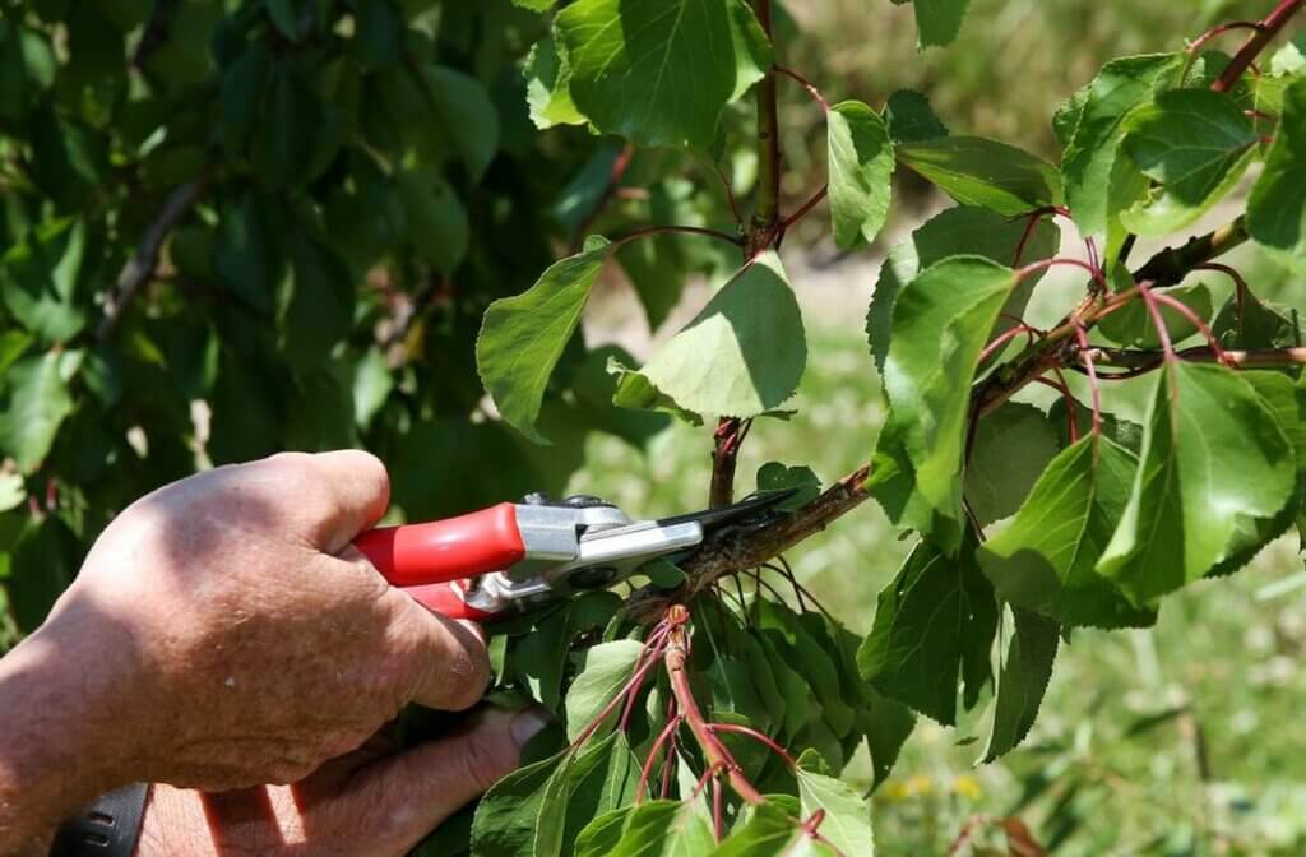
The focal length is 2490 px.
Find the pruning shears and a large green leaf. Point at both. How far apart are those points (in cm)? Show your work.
Pruning shears: pixel (538, 549), depth ~ 71.5 cm
Large green leaf: pixel (931, 389), depth ~ 57.6 cm
Offset in the image plane ~ 10.7 cm
Depth offset = 71.5 - 57.6 = 13.9 cm
Straight-line distance = sqrt(offset in the image plane**2 + depth offset**2) = sqrt(10.7**2 + 13.9**2) = 17.5 cm
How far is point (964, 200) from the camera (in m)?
0.68
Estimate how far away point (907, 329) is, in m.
0.58
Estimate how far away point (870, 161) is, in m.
0.66
